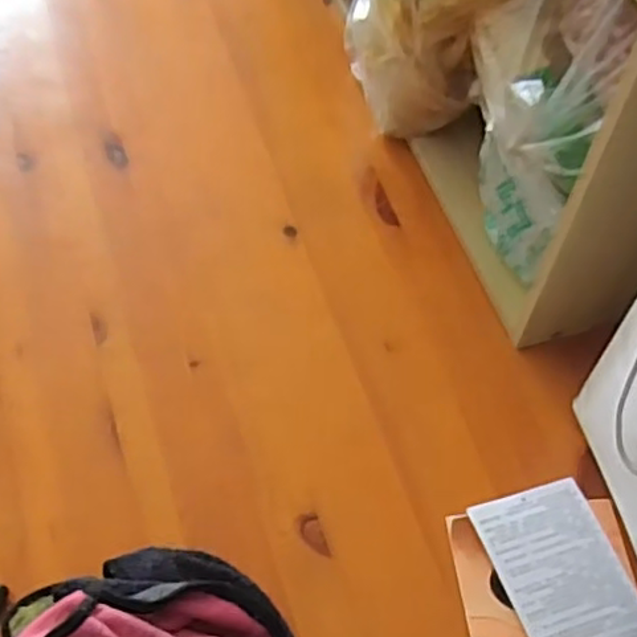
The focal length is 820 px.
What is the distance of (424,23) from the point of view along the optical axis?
28.21 inches

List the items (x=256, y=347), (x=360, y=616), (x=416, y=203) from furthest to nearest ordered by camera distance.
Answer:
(x=416, y=203) → (x=256, y=347) → (x=360, y=616)

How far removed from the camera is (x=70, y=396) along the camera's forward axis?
66.0cm

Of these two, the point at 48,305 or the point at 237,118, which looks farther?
the point at 237,118

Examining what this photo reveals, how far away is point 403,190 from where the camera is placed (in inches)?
31.84

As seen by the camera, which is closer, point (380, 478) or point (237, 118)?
point (380, 478)

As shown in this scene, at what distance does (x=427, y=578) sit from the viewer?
0.58m

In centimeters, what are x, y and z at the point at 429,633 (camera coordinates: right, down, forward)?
(8.0, 22.3, 55.3)

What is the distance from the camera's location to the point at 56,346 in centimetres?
68.6

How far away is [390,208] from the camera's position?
31.33 inches

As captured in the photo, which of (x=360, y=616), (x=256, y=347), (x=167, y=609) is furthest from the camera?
(x=256, y=347)

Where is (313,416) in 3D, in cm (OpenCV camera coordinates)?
(-0.4, 8.0, 65.5)

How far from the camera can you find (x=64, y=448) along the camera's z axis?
0.63 m

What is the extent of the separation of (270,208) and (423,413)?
249mm

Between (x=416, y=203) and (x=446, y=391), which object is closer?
(x=446, y=391)

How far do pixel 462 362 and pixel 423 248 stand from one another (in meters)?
0.13

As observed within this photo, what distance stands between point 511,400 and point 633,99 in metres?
0.26

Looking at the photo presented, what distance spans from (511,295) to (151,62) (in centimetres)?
44.1

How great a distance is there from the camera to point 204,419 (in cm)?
65.1

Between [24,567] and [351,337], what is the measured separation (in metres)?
0.32

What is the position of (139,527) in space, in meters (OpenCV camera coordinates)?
(-0.132, 0.155, 0.591)

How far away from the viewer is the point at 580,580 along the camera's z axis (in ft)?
1.86

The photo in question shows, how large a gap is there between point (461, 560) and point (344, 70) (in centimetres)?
53.7
